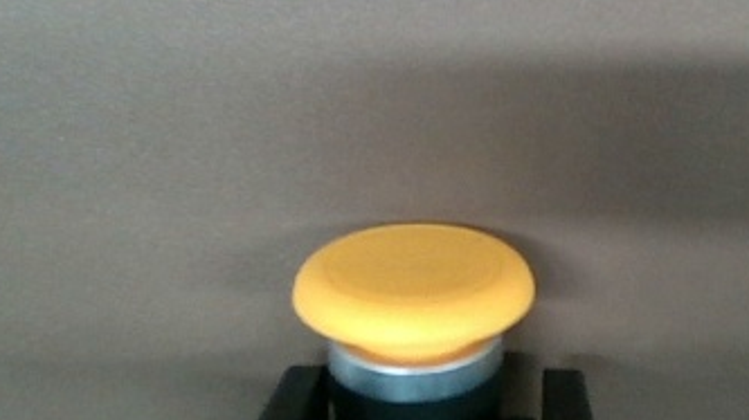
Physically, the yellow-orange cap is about 0.038 metres in length.
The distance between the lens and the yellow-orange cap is 0.134 metres.
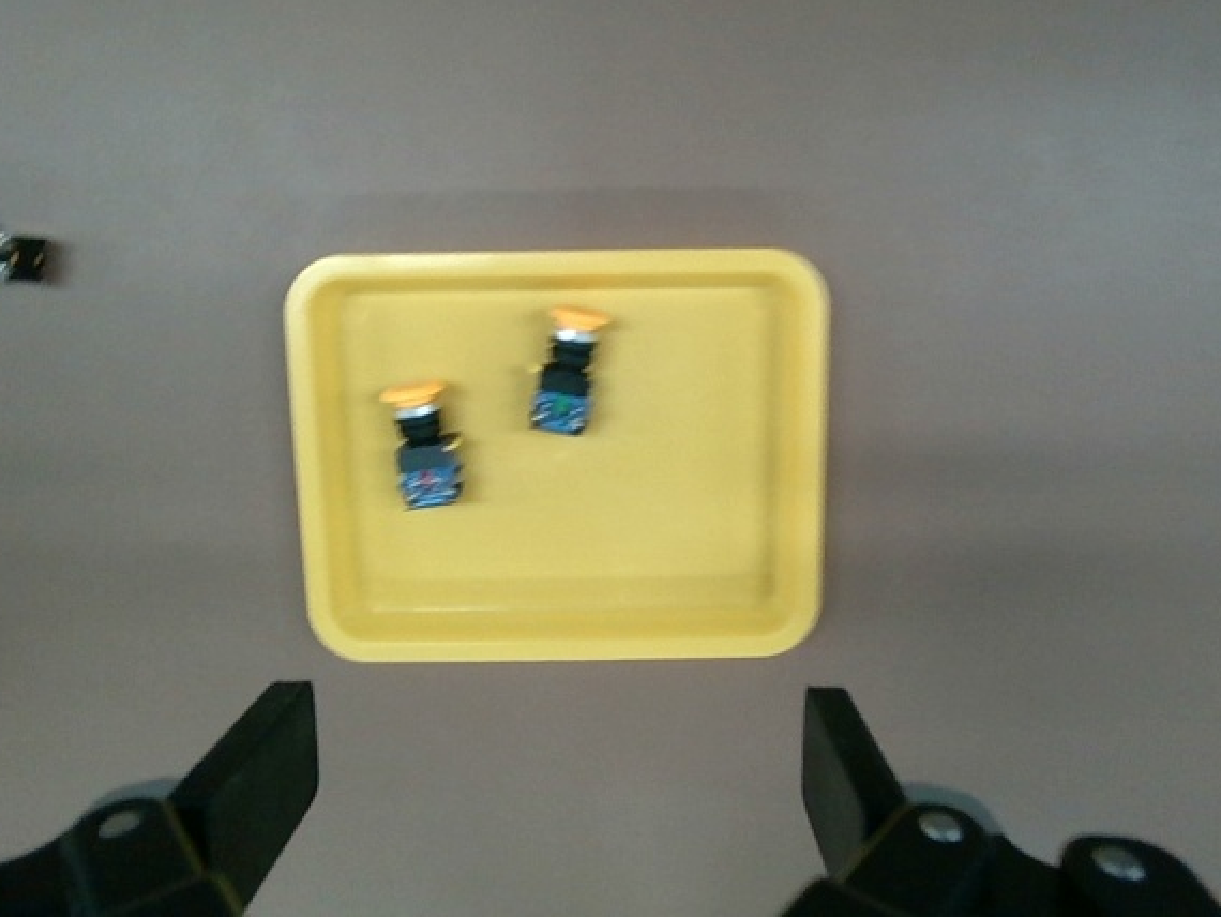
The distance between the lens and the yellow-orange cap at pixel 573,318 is 0.524 metres.
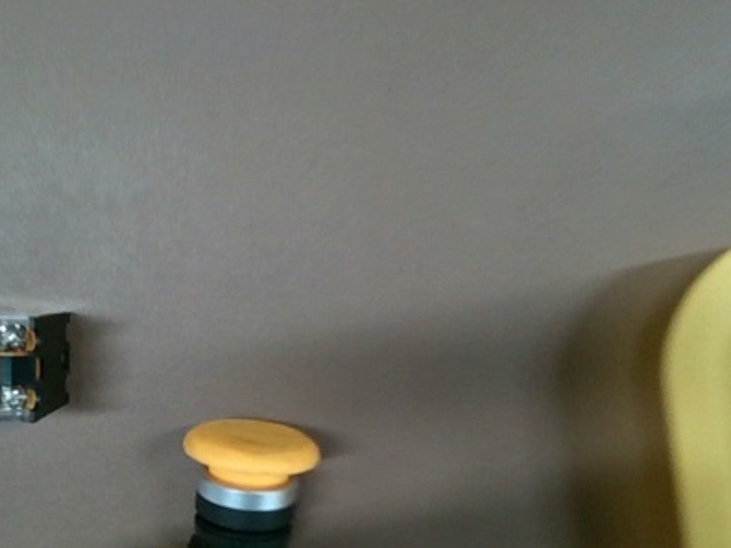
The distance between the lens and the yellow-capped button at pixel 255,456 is 0.192 metres.
